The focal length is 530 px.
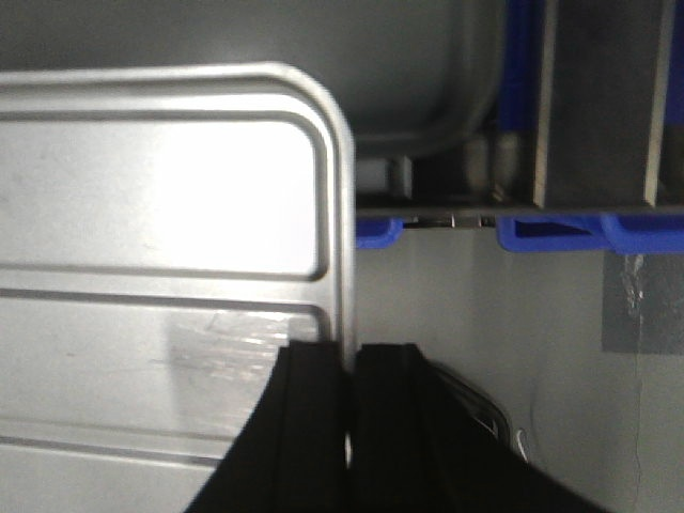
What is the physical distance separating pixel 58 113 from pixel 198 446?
0.095 metres

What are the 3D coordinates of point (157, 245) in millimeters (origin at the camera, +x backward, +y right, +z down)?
(-132, -46, 2)

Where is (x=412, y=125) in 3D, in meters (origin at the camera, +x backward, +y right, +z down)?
(-0.232, 0.031, -0.050)

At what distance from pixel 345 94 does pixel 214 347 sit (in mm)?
139

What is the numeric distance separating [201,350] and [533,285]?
2.839 ft

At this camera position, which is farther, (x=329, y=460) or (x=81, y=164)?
(x=81, y=164)

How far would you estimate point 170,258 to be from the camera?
0.435 feet

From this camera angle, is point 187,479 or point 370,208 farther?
point 370,208

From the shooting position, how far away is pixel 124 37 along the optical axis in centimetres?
23.8

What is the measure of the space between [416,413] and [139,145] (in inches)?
3.57

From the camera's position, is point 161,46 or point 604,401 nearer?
point 161,46

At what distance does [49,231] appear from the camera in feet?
0.452

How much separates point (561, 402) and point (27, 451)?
2.966 ft

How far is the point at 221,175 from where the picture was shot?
0.127m

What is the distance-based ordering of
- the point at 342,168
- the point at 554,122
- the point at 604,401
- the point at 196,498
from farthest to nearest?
the point at 604,401 > the point at 554,122 > the point at 342,168 > the point at 196,498

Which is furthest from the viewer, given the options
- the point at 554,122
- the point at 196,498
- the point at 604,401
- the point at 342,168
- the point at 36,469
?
the point at 604,401

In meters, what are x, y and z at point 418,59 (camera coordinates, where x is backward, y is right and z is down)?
(-0.229, 0.033, -0.078)

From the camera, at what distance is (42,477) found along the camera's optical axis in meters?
0.159

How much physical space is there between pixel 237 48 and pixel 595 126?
6.15 inches

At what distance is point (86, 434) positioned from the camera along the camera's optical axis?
0.153 m

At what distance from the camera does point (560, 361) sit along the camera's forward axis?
90.2 centimetres

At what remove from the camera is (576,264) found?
0.919 meters

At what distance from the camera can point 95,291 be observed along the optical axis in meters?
0.140
